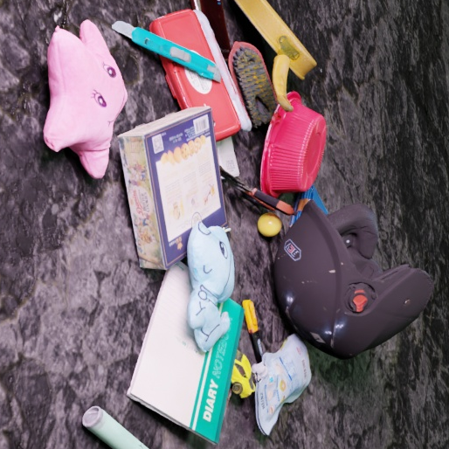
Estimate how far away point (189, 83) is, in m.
1.171
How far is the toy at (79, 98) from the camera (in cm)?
94.1
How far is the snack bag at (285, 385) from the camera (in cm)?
125.0
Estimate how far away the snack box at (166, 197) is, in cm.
108.3
